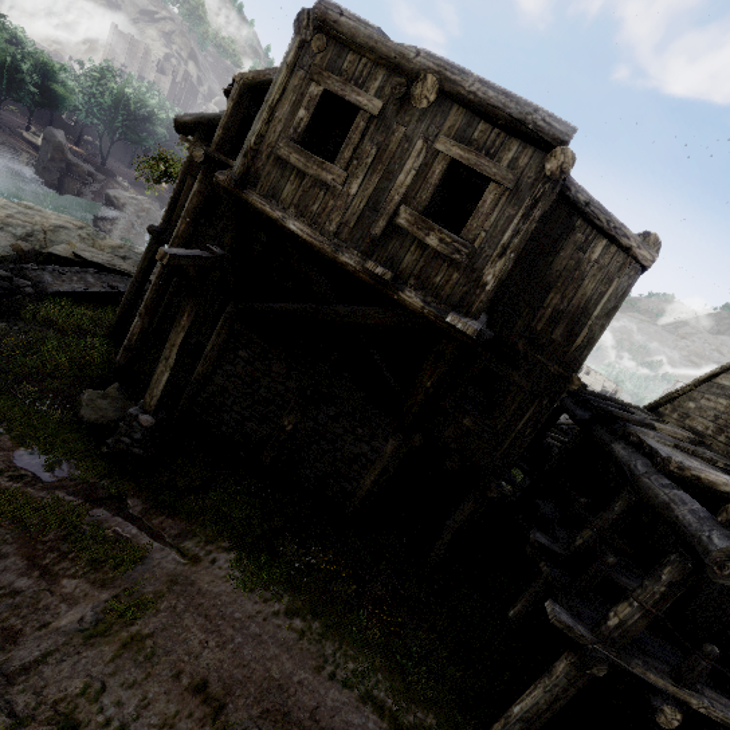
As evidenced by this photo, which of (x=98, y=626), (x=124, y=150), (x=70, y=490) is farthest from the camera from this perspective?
(x=124, y=150)

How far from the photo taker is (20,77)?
46.3 meters

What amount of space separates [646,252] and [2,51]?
198ft

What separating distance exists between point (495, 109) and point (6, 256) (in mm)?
21231

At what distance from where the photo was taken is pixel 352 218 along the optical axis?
7.12 m

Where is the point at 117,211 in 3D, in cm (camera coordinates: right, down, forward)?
(-2545, -1567, 4523)

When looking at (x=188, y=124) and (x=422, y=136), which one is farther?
(x=188, y=124)

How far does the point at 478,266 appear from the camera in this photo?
265 inches

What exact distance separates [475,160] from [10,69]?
58.8m

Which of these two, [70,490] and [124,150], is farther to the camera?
[124,150]

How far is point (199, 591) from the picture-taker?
655 cm

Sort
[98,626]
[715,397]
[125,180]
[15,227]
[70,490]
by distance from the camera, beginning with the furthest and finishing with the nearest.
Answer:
[125,180] > [15,227] > [715,397] > [70,490] > [98,626]

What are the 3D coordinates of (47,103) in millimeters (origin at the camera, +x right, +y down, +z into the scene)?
(-35282, -28863, 49635)

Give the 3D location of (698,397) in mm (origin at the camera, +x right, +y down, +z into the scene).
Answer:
(10042, 1016, 12860)

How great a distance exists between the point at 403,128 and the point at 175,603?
7955mm

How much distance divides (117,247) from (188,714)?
2632 centimetres

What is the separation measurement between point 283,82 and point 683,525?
9171 millimetres

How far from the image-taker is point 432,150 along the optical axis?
6765 millimetres

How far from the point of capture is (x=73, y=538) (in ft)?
21.2

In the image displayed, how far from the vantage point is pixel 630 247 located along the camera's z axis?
8180mm

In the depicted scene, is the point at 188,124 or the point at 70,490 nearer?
the point at 70,490

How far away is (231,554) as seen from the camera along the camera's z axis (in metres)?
7.59

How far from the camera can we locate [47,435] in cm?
832
